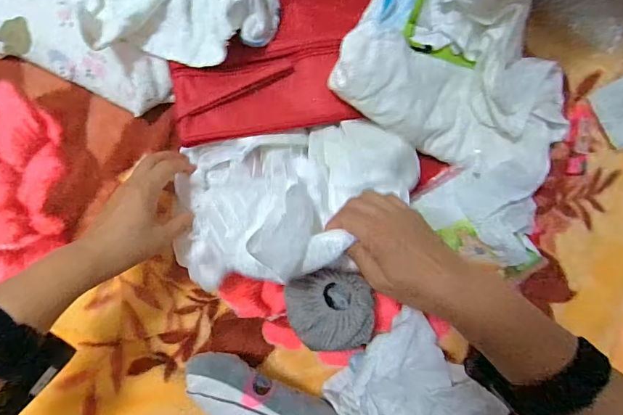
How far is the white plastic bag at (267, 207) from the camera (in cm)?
38.2
